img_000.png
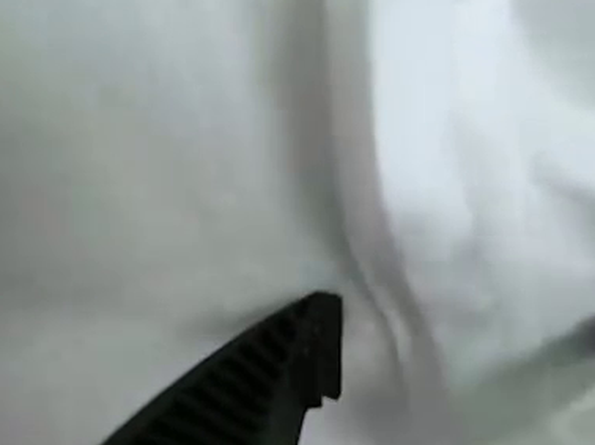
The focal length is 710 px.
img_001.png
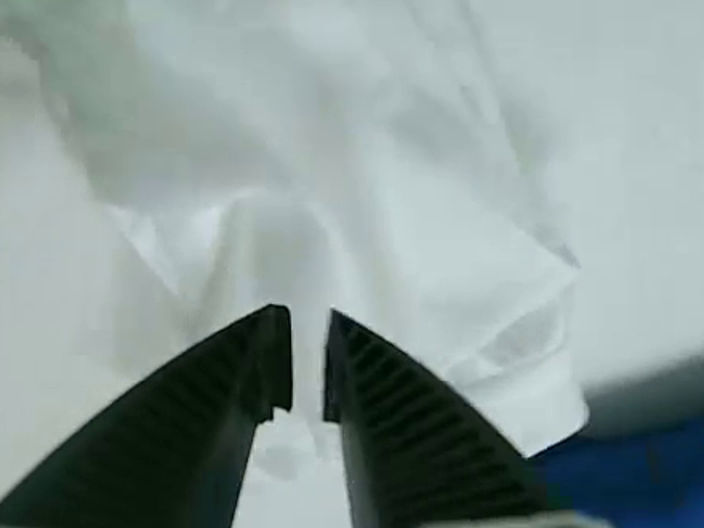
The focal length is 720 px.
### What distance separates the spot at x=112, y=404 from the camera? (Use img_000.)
13.1 cm

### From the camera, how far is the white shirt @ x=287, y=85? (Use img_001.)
18.0 cm

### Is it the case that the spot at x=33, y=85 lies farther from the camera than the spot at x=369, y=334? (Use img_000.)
no

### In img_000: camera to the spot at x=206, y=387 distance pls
10.4 cm

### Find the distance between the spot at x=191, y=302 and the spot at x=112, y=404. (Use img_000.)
2.7 cm

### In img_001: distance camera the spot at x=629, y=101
19.1 cm

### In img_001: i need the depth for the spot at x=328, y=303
20.1 cm

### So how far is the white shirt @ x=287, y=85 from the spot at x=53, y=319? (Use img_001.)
9.5 cm

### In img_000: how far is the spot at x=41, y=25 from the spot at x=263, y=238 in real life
4.3 cm

